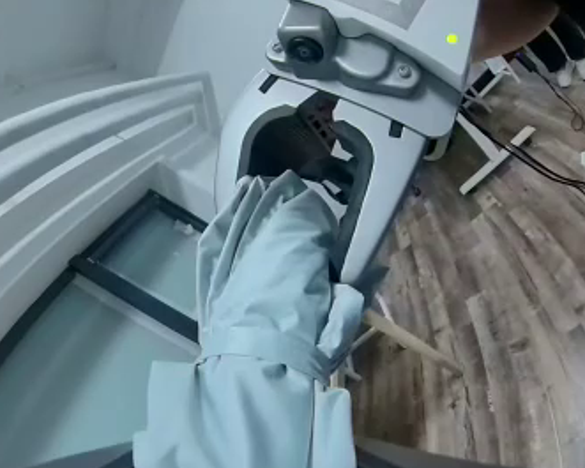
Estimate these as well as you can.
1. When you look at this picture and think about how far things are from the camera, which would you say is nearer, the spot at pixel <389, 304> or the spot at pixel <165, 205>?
spot at pixel <389, 304>
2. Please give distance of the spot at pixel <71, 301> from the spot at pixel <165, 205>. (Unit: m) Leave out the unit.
1.04
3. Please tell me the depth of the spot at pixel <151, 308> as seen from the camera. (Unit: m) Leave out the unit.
1.31
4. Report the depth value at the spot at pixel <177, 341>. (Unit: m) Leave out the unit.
1.35
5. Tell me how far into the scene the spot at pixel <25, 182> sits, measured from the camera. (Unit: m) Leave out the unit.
0.83
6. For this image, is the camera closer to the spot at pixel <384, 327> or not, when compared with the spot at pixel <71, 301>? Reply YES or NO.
YES.
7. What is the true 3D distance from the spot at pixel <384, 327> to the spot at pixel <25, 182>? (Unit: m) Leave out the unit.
1.57
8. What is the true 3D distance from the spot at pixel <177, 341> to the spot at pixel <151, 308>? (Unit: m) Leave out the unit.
0.26
